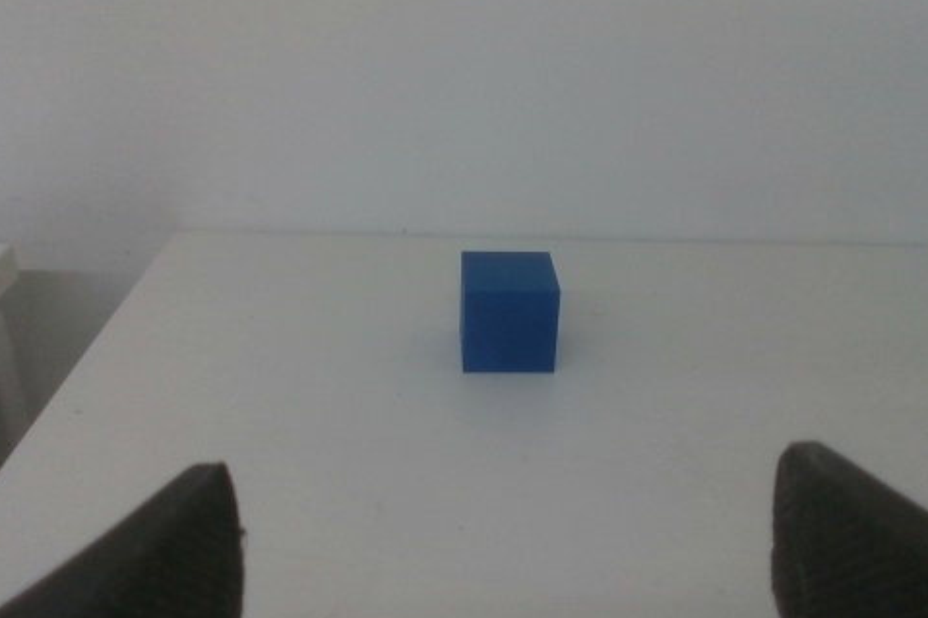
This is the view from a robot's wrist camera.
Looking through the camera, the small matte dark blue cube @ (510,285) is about 18.6 inches away.
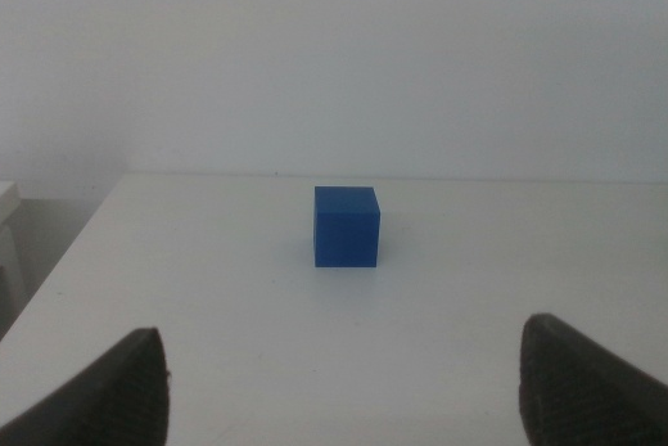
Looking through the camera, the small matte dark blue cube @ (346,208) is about 18.6 inches away.
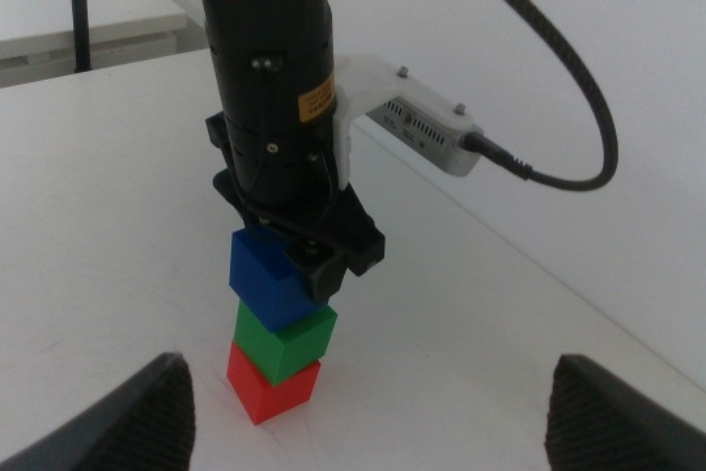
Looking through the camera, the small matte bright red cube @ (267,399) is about 17.4 inches away.
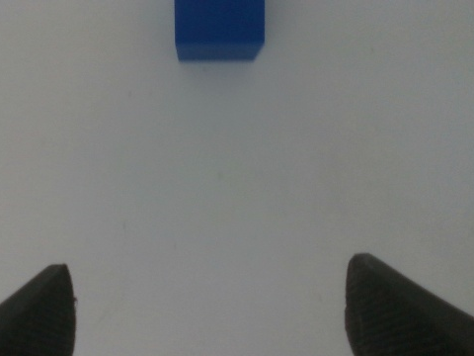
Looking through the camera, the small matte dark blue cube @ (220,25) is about 10.0 inches away.
